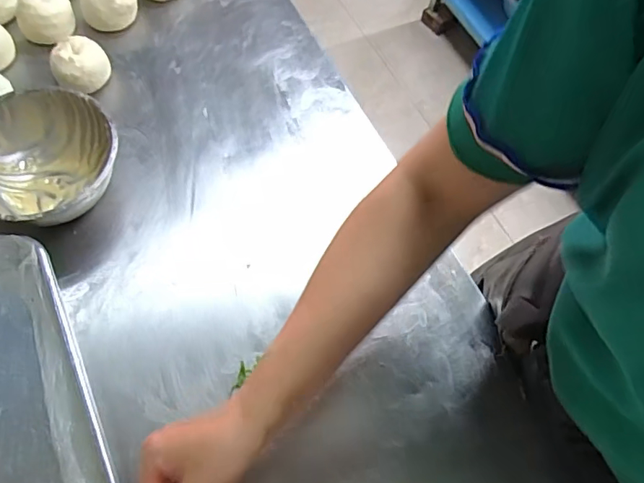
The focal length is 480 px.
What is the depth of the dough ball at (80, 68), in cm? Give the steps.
Edge pixels: (49, 64), (111, 65)
Physical span ≈ 7.7 cm
Apparent span = √((111 - 49)² + (65 - 64)²) = 62 px
Distance from the camera = focal length · physical span / apparent span = 480 · 7.7 / 62 = 59.6 cm
